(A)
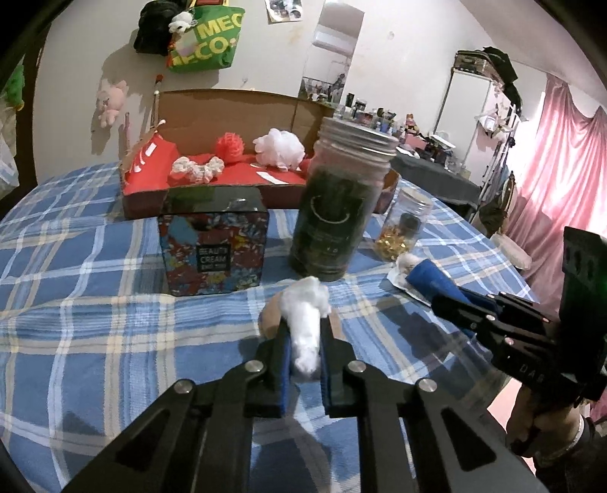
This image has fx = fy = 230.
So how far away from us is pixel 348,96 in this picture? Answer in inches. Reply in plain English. It's 47.8 inches away.
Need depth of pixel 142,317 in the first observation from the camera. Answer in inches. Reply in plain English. Somewhere near 5.0 inches.
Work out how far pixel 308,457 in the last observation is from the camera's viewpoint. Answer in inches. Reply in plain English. 3.5 inches from the camera.
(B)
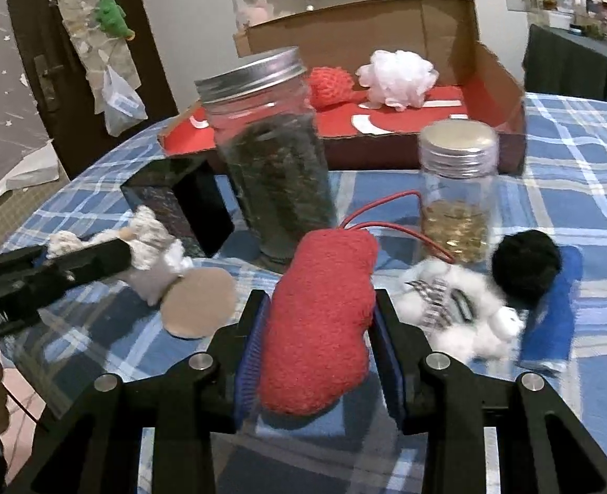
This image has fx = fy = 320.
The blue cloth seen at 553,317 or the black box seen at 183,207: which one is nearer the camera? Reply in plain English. That would be the blue cloth.
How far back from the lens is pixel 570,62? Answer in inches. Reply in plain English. 22.4 inches.
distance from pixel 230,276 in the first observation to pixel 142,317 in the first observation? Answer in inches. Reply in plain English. About 2.8 inches apart.
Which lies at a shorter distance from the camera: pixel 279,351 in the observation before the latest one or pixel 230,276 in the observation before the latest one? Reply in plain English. Pixel 279,351 in the observation before the latest one, I think.
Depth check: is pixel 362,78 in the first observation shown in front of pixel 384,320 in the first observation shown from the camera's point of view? no
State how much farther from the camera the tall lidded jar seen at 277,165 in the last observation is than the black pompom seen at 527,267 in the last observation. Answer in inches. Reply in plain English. Looks like 1.3 inches.
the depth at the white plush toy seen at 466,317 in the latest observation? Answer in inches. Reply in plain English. I'd say 5.2 inches.
